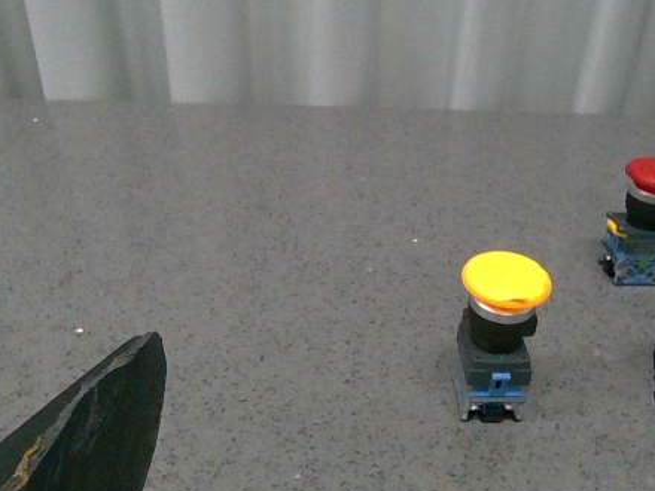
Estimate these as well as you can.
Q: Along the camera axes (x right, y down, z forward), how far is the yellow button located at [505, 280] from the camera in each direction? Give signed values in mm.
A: 70, 26, 261
